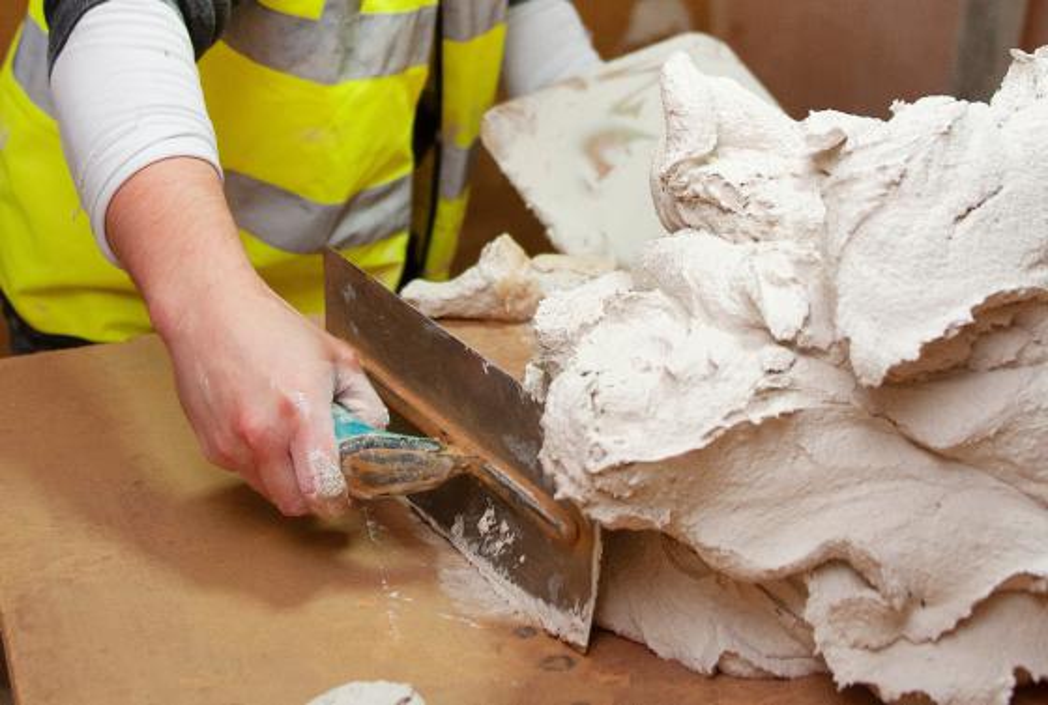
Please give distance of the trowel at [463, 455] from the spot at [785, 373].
209 mm
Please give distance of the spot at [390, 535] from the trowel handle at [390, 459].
83 mm
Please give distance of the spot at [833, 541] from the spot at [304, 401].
295 mm
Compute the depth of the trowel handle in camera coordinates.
1165 mm
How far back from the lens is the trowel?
1193 mm
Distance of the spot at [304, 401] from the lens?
1141 mm
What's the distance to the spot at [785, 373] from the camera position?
1080 mm
